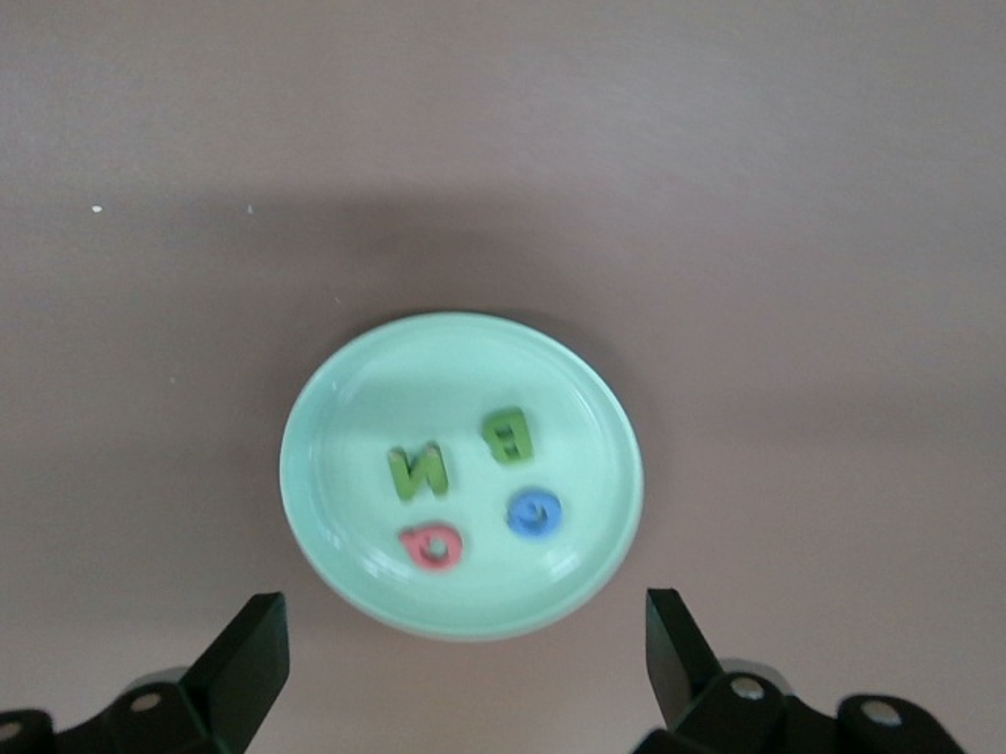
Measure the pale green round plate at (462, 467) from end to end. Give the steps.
Physical size ≈ 19.7 cm
Endpoints: (280, 475), (642, 475)
Size in the image = 642 − 280 = 362 px
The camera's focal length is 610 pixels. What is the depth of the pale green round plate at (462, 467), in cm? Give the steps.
Distance = focal length × physical size / size in the image = 610 × 19.7 / 362 = 33.2 cm
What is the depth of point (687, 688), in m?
0.114
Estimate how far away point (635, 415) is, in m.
0.343
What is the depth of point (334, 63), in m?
0.291
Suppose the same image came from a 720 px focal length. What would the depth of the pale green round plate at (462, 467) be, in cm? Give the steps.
Distance = focal length × physical size / size in the image = 720 × 19.7 / 362 = 39.2 cm
